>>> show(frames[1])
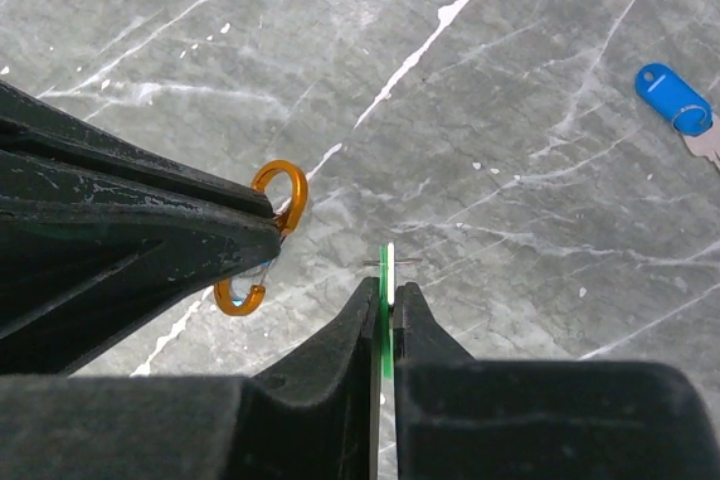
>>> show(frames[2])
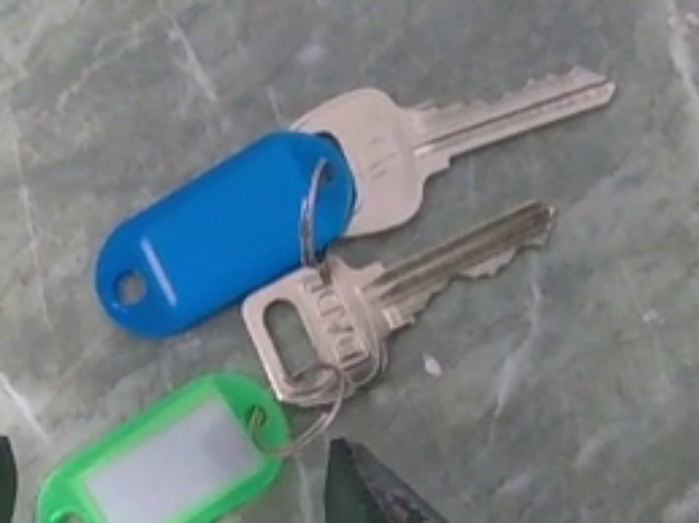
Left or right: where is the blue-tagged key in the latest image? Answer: left
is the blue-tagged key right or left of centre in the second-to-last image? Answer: right
